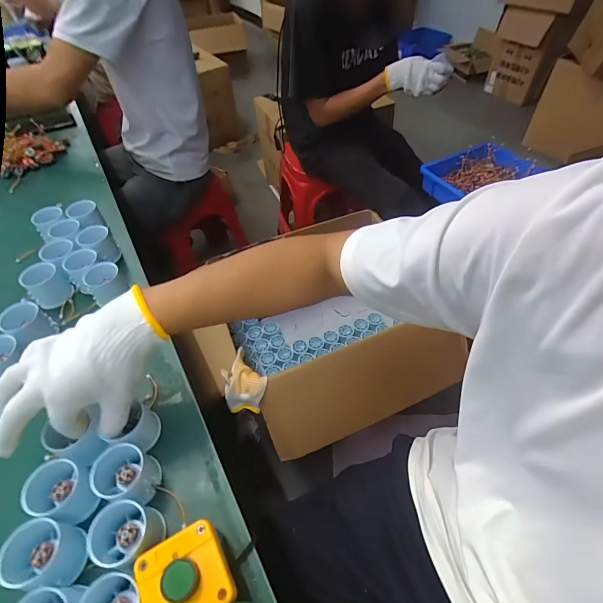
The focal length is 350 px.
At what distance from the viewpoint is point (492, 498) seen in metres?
0.362

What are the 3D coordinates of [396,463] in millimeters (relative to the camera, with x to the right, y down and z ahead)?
(145, 247, 538)

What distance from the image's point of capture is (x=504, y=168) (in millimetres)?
1117

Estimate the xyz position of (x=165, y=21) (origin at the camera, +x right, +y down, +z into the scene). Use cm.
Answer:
(-33.4, -68.7, 86.5)

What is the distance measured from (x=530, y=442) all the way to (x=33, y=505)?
1.516 ft

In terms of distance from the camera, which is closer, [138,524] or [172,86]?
[138,524]

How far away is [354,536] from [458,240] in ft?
1.513

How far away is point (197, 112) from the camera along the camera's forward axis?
3.533 ft

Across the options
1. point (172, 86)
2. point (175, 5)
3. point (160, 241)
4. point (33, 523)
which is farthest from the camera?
point (160, 241)

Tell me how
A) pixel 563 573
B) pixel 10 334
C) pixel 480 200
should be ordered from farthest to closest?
1. pixel 10 334
2. pixel 563 573
3. pixel 480 200

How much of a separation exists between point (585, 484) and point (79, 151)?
1175 millimetres

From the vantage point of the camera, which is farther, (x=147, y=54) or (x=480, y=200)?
(x=147, y=54)

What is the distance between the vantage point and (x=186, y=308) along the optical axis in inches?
14.86

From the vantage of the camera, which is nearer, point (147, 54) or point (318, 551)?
point (318, 551)

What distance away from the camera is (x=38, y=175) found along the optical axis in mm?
879

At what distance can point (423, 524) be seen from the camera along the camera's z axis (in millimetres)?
459

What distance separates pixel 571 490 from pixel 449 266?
18.9cm

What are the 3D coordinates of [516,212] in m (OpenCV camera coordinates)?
(0.136, -0.056, 0.223)

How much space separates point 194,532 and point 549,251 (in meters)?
0.350

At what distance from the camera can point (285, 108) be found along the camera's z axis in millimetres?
1267

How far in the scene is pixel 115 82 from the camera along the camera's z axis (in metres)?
0.970

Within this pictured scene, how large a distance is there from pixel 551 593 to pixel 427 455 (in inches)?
8.53

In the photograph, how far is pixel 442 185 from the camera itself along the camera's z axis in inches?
45.55
